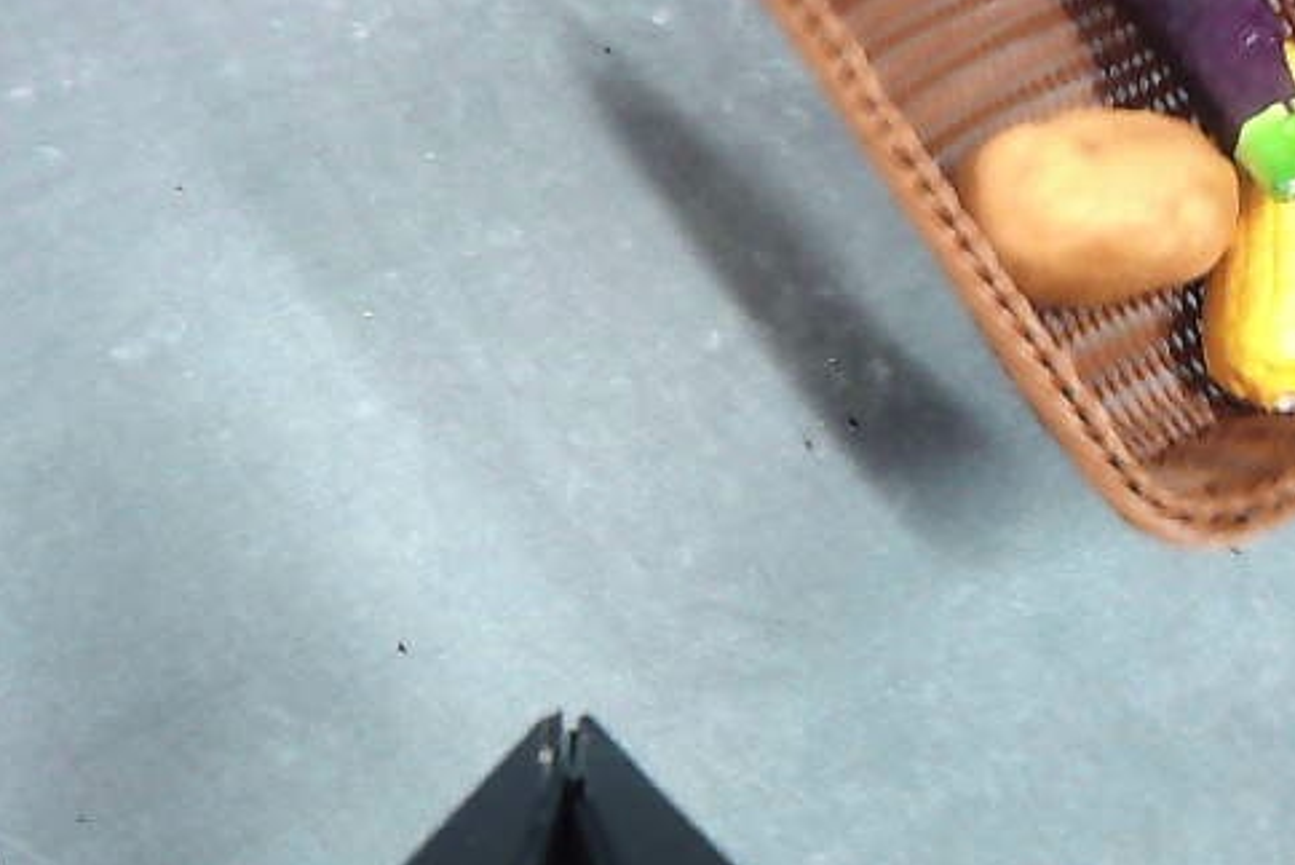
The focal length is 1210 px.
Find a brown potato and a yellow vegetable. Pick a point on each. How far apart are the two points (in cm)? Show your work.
Brown potato: pixel (1101, 207), depth ≈ 37.1 cm
Yellow vegetable: pixel (1285, 295), depth ≈ 38.0 cm
Gap in the image plane ≈ 6.6 cm
Depth gap = 38.0 - 37.1 = 0.9 cm
Total distance = √(gap in the image plane² + depth gap²) = √(6.6² + 0.9²) = 6.7 cm
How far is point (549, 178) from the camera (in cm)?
56.8
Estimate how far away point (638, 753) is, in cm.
43.2
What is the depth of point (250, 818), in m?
0.403
